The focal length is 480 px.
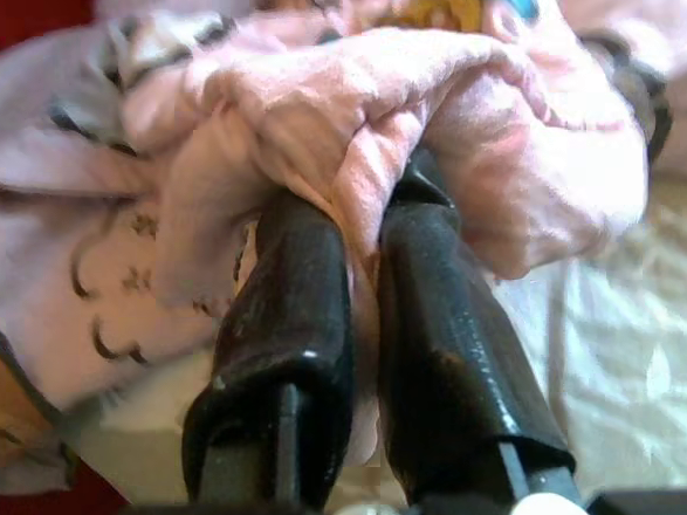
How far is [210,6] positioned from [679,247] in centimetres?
38.7

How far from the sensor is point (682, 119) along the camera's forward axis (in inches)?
11.12

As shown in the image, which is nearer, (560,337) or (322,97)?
(322,97)

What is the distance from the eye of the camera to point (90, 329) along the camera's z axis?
246 mm

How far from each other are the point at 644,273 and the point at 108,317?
1.011ft

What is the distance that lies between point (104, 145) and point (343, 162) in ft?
0.834

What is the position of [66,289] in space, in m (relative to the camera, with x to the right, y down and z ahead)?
(-0.152, 0.018, 0.253)

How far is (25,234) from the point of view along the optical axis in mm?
265

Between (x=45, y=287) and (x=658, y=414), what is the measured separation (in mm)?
332

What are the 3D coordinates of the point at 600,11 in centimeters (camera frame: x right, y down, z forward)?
(16.1, -15.5, 29.1)

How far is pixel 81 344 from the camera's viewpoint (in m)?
0.244

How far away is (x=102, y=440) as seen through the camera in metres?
0.262

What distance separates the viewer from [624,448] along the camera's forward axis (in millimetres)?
231

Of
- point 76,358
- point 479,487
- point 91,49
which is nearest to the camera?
point 479,487

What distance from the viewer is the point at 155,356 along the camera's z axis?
0.818ft

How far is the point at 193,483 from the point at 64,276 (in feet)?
0.751

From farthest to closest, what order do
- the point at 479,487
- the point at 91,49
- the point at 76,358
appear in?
1. the point at 91,49
2. the point at 76,358
3. the point at 479,487

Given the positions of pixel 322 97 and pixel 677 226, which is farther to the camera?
pixel 677 226

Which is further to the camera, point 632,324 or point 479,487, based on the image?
point 632,324

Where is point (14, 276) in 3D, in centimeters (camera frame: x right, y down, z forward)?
(-18.2, 1.1, 25.5)

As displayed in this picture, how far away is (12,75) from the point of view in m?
0.296

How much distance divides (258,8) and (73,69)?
16.6 cm

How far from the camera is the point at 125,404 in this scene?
0.849 feet
